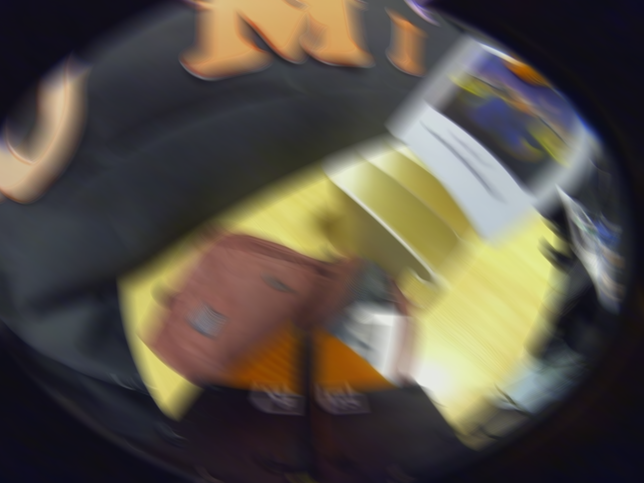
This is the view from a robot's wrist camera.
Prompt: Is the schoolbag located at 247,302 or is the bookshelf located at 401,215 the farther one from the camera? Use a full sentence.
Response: Measured from the camera, the farther of the schoolbag located at 247,302 and the bookshelf located at 401,215 is the bookshelf.

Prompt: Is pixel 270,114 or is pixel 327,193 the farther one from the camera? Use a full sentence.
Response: Comparing how far pixel 270,114 and pixel 327,193 are from the camera, the farther is pixel 327,193.

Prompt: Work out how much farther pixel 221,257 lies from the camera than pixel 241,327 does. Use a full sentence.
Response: Pixel 221,257 is more remote from the camera than pixel 241,327 by 0.049 m.

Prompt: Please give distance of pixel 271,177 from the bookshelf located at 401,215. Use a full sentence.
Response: Pixel 271,177 and the bookshelf located at 401,215 are 0.313 m apart.

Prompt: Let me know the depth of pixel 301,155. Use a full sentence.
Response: Pixel 301,155 lies at roughly 0.495 m from the camera.

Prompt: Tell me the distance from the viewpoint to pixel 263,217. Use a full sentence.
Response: From the lens, pixel 263,217 is about 0.528 m away.

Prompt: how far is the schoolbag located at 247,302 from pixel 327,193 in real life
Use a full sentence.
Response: The distance separating pixel 327,193 and the schoolbag located at 247,302 is roughly 0.393 m.

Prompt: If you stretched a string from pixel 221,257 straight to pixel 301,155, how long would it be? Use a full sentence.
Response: distance from pixel 221,257 to pixel 301,155 is roughly 0.340 m

